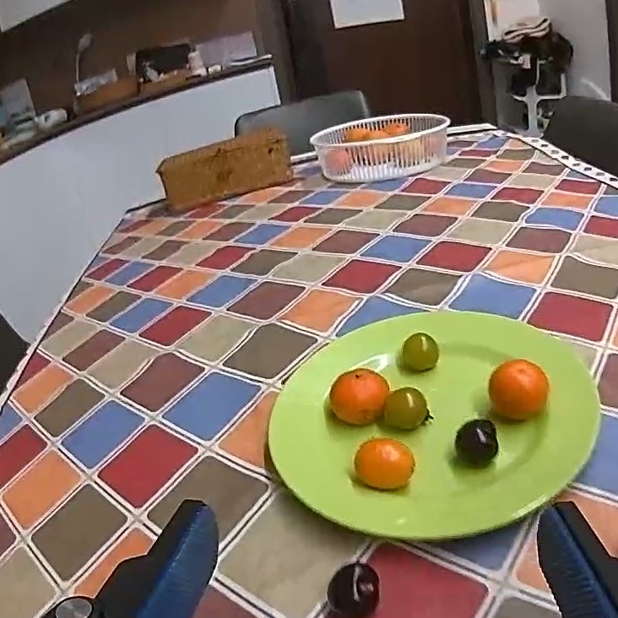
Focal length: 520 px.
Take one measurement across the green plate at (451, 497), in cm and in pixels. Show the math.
True size: about 21.4 cm
Edges: (269, 425), (598, 425)
Size in pixels = 598 - 269 = 329 px
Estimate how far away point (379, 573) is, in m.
0.27
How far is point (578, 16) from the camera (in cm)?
165.3
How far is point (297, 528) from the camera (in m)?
0.30
